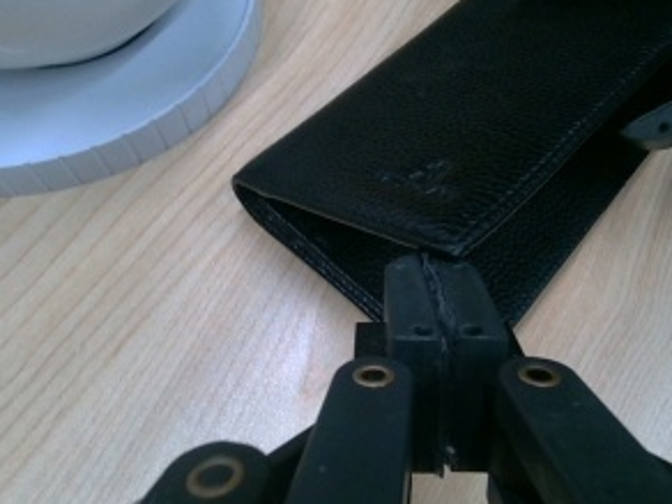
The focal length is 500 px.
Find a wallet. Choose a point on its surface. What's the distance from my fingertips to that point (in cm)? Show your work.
Where the fingertips would meet: at (418, 300), depth ≈ 11.4 cm
Wallet: at (466, 159), depth ≈ 12.5 cm
Forward = object depth - fingertip depth = 12.5 - 11.4 = 1.1 cm
Right of the fingertips ≈ 1.3 cm
Down from the fingertips ≈ -3.4 cm
Distance = sqrt(forward^2 + right^2 + down^2) = sqrt(1.1^2 + 1.3^2 + (-3.4)^2) = 3.8 cm
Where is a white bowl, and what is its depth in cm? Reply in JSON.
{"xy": [1, 31], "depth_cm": 12.8}
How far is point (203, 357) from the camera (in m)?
0.149
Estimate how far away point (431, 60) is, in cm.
17.2
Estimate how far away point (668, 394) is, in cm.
15.6
